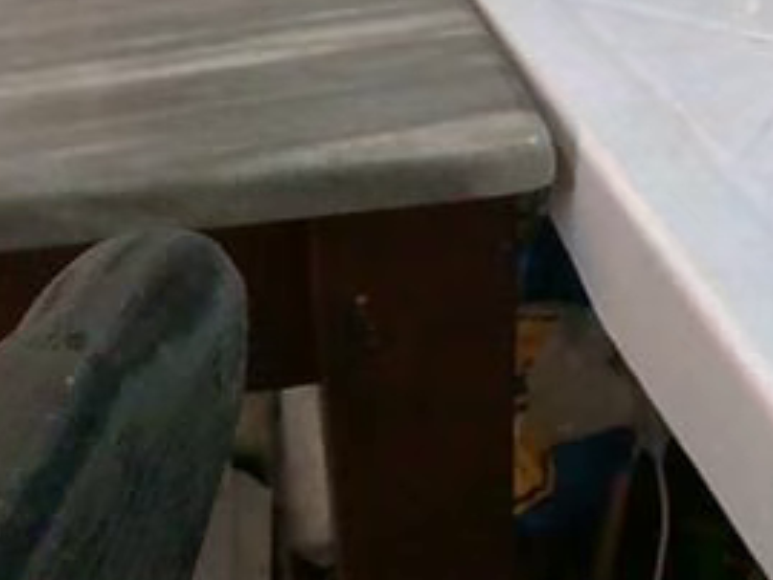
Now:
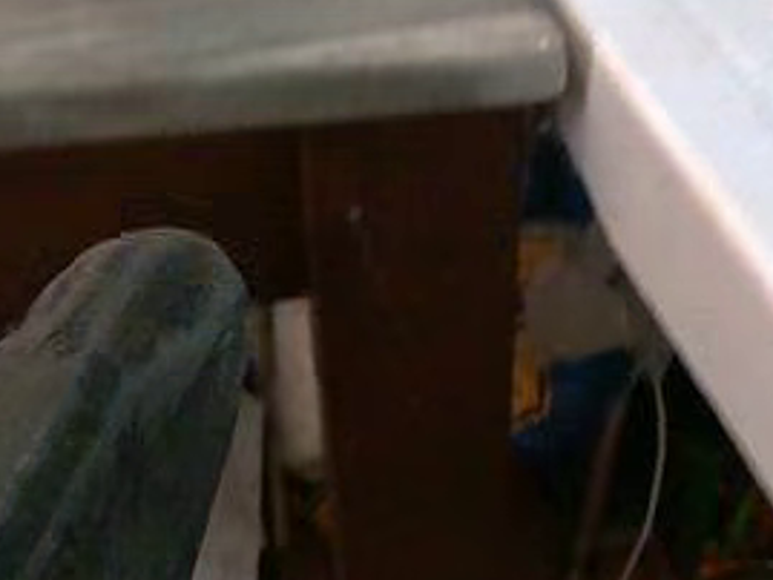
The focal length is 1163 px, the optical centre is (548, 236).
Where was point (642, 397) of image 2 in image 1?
[644, 476]
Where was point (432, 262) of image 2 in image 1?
[434, 344]
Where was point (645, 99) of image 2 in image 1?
[626, 188]
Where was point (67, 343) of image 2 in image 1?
on the gripper
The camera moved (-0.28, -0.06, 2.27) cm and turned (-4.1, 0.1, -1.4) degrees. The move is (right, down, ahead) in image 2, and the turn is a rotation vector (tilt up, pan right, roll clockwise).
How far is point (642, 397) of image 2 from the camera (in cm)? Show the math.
In image 1: (644, 476)
Lens distortion: small
Corrected for the turn = (644, 476) rotated by (4.1, -0.1, 1.4) degrees = (636, 393)
Shift in x = 636 - 642 = -6 px, too small to triangulate
Estimated depth ≈ 89.9 cm
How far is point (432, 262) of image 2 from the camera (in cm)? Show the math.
In image 1: (434, 344)
Lens distortion: small
Corrected for the turn = (434, 344) rotated by (4.1, -0.1, 1.4) degrees = (431, 258)
Shift in y = 258 - 262 = -4 px, too small to triangulate
Estimated depth ≈ 32.8 cm
